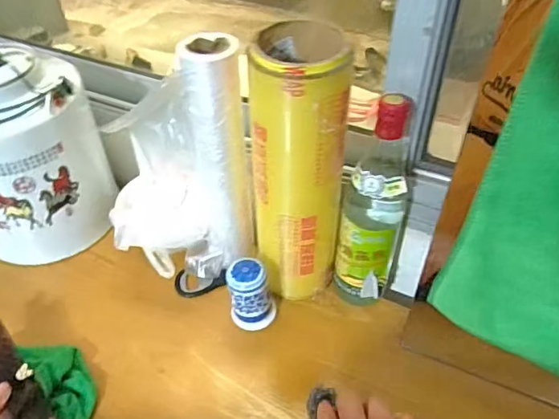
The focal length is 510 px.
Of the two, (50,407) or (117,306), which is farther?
(117,306)

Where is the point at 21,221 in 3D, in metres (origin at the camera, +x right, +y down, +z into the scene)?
(-0.308, 0.014, 0.606)

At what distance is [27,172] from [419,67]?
0.43 m

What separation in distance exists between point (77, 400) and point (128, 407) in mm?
51

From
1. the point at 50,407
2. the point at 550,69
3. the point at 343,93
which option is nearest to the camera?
the point at 550,69

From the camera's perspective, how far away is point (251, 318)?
0.57 metres

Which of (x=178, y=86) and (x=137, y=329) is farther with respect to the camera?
(x=137, y=329)

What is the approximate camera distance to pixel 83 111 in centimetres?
61.7

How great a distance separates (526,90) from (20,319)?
57.6cm

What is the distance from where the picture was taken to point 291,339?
585 millimetres

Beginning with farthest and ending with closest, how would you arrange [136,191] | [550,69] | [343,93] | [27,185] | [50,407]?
[136,191], [27,185], [50,407], [343,93], [550,69]

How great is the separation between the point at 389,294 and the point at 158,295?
11.66 inches

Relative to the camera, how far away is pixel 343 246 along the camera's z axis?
56.5 cm

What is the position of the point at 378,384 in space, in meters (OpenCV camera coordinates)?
(0.106, 0.187, 0.543)

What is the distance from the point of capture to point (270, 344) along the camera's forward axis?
0.58 metres

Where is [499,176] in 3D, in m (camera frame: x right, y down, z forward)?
(0.185, -0.027, 0.428)

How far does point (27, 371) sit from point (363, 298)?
1.187 ft

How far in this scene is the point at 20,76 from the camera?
53.4cm

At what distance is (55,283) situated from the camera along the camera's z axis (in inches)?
25.00

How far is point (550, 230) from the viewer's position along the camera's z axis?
1.423 ft

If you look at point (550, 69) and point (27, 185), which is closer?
point (550, 69)

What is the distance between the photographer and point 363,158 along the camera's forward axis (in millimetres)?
522

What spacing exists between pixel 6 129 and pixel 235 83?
0.837 feet
